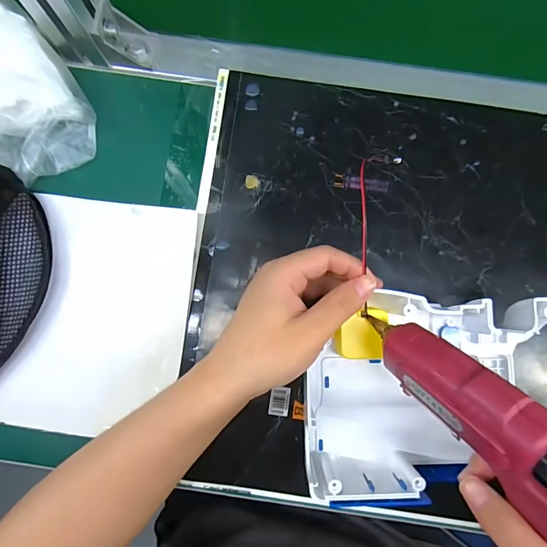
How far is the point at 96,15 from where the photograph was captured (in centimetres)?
29.6

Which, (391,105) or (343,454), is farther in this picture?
(391,105)

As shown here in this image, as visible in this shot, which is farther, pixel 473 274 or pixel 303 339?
pixel 473 274

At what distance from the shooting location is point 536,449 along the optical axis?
0.540 ft

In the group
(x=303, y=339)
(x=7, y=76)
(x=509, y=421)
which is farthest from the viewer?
(x=7, y=76)

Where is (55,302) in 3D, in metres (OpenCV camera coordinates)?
(-0.190, 0.025, 0.321)

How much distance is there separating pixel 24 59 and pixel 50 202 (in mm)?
111

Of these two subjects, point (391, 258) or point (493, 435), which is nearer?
point (493, 435)

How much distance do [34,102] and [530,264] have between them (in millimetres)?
439

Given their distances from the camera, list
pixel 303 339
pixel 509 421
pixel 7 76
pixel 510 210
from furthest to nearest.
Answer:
pixel 510 210, pixel 7 76, pixel 303 339, pixel 509 421

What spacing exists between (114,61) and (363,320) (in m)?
0.31

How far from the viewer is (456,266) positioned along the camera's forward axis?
1.050 feet

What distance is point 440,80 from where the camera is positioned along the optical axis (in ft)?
1.10

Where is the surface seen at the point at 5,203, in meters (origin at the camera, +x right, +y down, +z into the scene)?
(-0.233, -0.061, 0.321)

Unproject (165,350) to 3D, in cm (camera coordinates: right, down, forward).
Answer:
(-9.1, 6.5, 31.0)

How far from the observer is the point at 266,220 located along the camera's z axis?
0.32m

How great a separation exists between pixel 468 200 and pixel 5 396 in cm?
42.9

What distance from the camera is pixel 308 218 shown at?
0.32 meters

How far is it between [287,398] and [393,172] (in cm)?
21.7

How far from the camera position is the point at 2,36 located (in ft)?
0.94

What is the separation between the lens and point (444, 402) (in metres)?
0.20

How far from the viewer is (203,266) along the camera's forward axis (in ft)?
1.04

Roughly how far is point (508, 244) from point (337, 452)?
0.23 metres
